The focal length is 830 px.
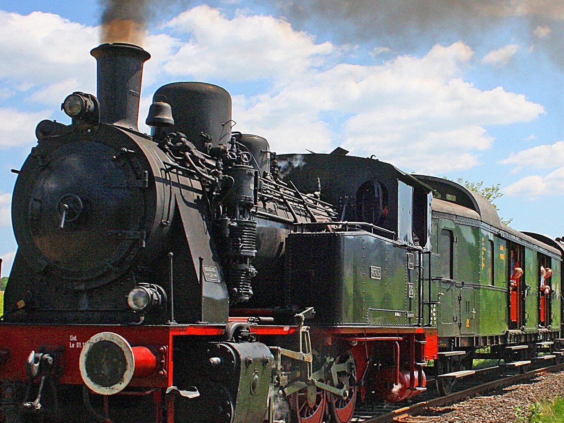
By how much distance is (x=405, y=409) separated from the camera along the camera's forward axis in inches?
416

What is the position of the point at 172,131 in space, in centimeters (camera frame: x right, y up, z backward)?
(-96, 71, -757)

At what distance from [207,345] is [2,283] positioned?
3041 mm

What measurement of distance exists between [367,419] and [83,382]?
439 centimetres

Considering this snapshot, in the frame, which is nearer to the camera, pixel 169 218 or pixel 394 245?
pixel 169 218

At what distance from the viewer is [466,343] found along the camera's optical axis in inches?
498

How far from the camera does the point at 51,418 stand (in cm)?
672

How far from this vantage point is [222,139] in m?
8.07

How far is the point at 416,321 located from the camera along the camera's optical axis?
1034cm

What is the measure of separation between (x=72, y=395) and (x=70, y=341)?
526mm

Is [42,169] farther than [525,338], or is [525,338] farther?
[525,338]

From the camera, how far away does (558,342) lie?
19733 millimetres

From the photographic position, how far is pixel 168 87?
26.4ft

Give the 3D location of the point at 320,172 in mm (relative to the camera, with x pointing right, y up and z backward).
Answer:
(496, 495, -10523)

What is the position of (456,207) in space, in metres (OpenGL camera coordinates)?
(2.69, 0.07, -12.62)

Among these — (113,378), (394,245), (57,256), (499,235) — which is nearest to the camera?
(113,378)

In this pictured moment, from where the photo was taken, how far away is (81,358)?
600cm

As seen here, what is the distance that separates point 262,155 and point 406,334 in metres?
3.03

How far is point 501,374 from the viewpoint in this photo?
17212mm

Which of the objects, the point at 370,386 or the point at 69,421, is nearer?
the point at 69,421

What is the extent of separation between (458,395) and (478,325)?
1172 mm

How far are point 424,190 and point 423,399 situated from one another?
3.88 m

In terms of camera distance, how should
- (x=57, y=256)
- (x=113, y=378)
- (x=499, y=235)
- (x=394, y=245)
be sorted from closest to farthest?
(x=113, y=378) < (x=57, y=256) < (x=394, y=245) < (x=499, y=235)
